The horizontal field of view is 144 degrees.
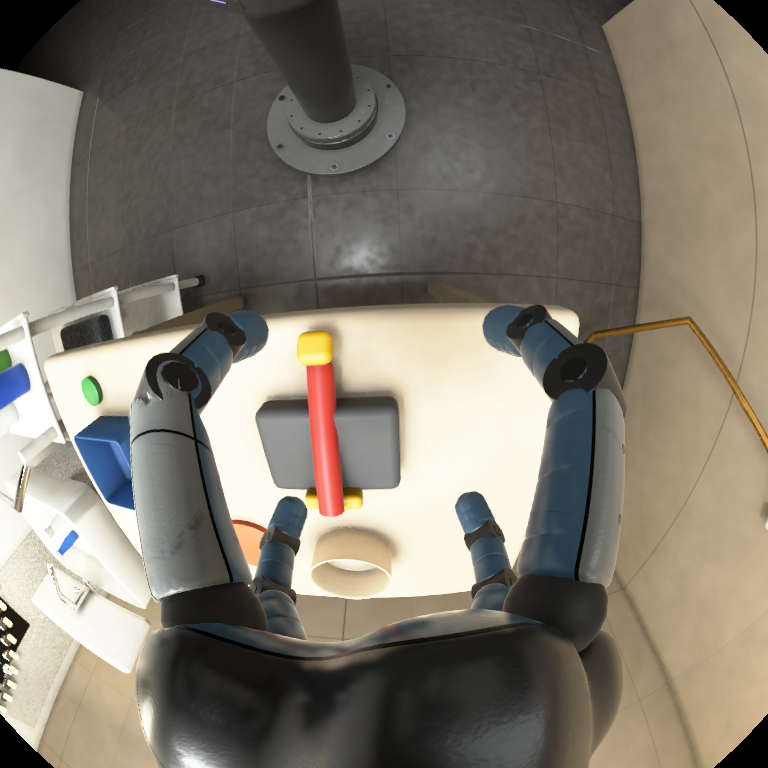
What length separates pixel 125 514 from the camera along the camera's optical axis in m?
0.402

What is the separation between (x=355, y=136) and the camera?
2.390 ft

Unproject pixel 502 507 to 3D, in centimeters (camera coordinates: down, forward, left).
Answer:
(16.5, 36.3, -15.8)

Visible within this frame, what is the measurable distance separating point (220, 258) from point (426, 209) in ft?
2.522

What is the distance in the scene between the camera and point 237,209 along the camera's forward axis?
895mm

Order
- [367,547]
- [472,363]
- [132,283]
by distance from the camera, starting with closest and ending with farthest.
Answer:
[472,363], [367,547], [132,283]

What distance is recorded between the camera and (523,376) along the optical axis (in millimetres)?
290

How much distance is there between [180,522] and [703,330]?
134.1cm

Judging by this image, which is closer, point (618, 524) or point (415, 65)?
point (618, 524)

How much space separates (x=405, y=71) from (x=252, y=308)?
1.082 metres

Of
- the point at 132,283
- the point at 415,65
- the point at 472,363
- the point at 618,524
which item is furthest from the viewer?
the point at 132,283

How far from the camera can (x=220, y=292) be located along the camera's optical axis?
1.016m

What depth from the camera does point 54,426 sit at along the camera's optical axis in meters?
0.363

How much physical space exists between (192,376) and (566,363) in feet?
0.287

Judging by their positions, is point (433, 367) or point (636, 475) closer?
point (433, 367)

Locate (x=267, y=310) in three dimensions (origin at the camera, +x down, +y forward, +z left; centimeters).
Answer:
(-27.1, 104.9, 43.0)

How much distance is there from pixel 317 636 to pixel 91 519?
1.005 m

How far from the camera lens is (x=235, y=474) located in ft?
1.124

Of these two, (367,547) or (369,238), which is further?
(369,238)

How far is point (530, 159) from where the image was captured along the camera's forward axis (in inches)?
32.02

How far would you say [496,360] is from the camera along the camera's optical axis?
0.932ft

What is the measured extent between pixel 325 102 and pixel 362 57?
0.481 meters

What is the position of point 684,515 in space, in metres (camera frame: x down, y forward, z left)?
(0.514, 0.693, -1.175)
